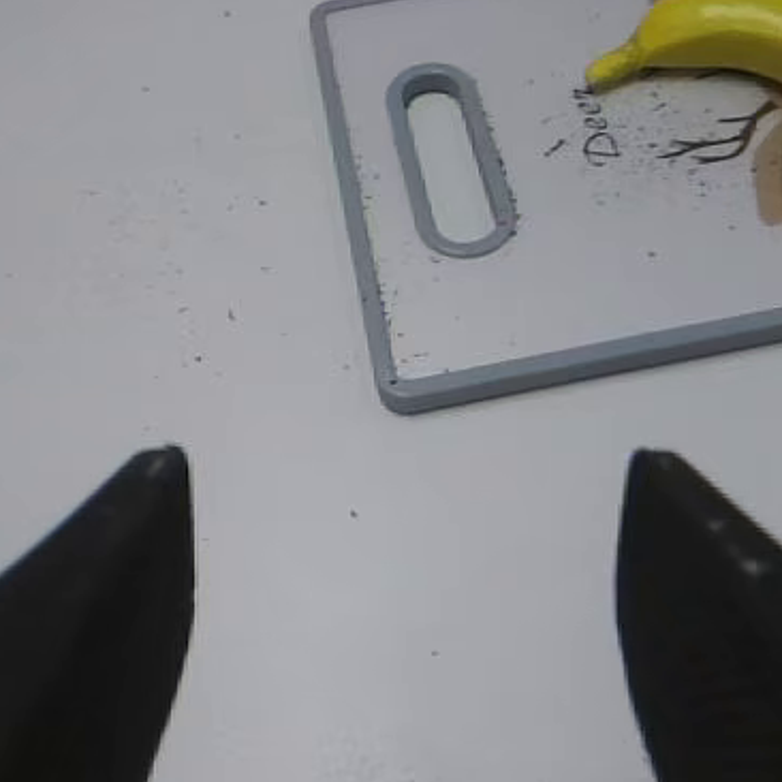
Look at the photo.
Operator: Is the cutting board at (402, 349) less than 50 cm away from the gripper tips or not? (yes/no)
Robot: yes
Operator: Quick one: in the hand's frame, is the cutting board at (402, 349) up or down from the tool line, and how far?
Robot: down: 9.6 cm
